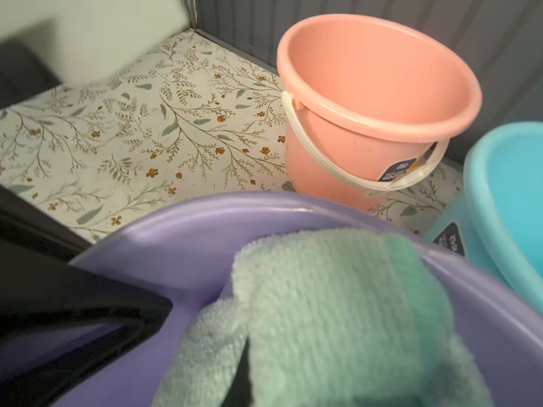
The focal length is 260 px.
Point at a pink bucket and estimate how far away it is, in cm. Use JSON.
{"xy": [382, 94], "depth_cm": 42.2}
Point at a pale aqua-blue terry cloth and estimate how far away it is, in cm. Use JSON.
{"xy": [338, 307], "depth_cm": 6.5}
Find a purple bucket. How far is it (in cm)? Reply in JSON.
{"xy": [171, 253], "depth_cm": 9.4}
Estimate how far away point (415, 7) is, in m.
0.416
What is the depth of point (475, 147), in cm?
22.3
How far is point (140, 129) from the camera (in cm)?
44.1
